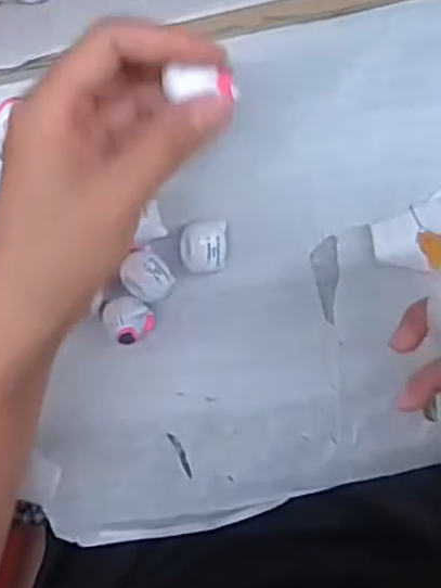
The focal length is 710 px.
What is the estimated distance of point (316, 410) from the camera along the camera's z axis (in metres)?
0.35

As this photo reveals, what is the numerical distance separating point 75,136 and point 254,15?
0.470ft

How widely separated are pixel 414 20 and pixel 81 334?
0.728ft

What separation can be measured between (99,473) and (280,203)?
15.7 centimetres

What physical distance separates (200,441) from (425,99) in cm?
19.6

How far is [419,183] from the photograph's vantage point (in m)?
0.34

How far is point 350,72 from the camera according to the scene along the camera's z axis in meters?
0.34

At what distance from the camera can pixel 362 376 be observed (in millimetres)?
343

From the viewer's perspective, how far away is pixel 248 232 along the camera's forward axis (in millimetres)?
346

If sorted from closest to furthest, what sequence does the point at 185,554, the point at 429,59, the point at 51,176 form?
the point at 51,176 < the point at 429,59 < the point at 185,554

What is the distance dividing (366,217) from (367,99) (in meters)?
0.06

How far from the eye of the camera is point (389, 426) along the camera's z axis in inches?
13.53

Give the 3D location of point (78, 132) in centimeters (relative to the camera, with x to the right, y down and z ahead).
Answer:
(-4.8, -5.4, 23.7)

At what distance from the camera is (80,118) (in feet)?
0.78

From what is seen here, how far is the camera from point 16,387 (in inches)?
10.01

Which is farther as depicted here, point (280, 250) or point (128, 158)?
point (280, 250)

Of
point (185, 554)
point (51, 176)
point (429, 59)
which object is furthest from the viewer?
point (185, 554)

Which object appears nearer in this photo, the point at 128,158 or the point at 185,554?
the point at 128,158

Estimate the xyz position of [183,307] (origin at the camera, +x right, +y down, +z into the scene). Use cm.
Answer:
(-1.8, 0.6, 34.6)

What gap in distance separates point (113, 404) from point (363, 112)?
186 mm

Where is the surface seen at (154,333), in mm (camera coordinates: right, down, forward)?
(-32, 19, 347)

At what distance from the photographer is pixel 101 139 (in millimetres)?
271

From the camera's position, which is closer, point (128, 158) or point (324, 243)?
point (128, 158)
